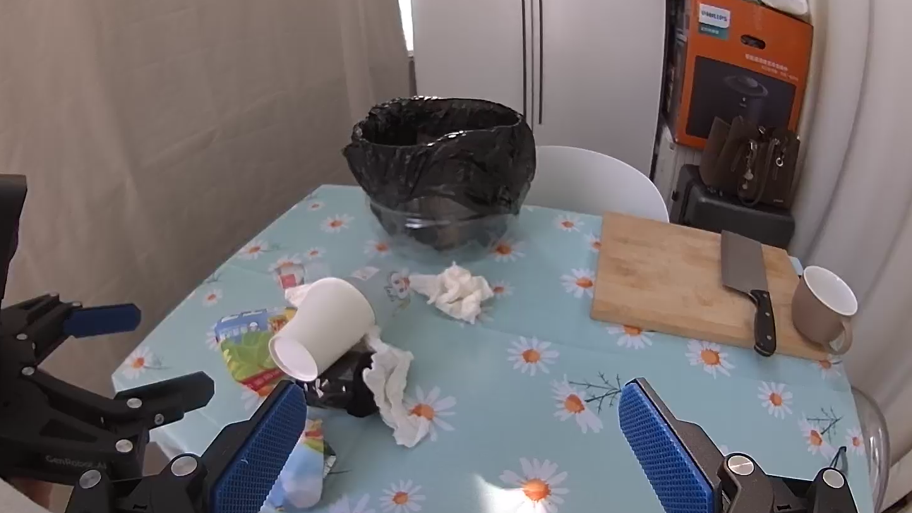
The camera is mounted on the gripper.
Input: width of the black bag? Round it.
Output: roughly 0.25 m
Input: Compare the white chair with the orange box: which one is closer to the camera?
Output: the white chair
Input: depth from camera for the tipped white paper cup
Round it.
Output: roughly 0.33 m
